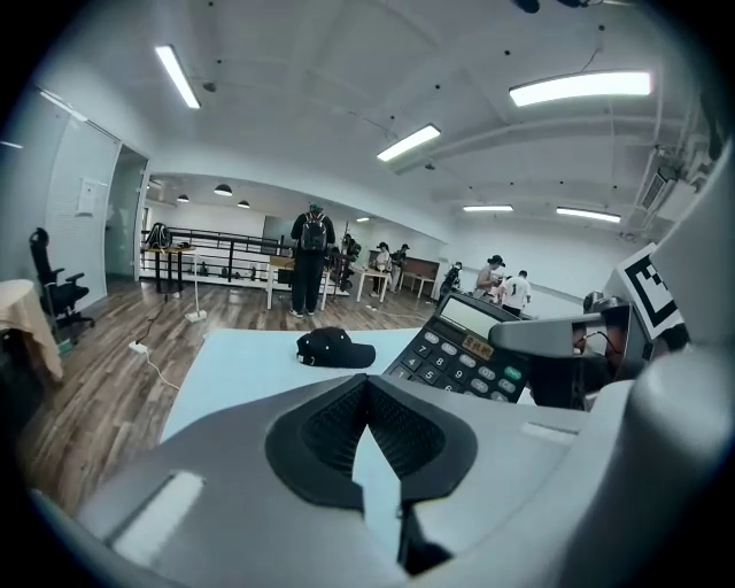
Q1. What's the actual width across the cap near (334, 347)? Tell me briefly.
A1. 139 mm, roughly.

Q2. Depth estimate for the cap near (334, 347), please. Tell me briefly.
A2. Close to 537 mm.

